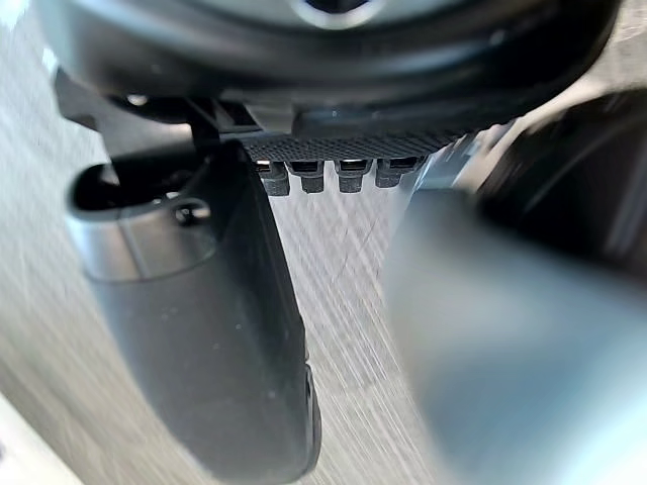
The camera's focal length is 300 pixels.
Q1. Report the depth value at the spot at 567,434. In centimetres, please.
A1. 8.1 cm from the camera.

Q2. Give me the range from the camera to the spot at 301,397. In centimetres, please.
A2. It's 6.7 cm away.

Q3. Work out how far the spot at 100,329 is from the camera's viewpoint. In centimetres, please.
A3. Roughly 80.6 cm from the viewpoint.

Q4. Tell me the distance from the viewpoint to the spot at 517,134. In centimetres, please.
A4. The depth is 13.7 cm.

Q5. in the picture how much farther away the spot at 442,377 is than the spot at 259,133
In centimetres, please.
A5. It's 4.3 cm farther away.

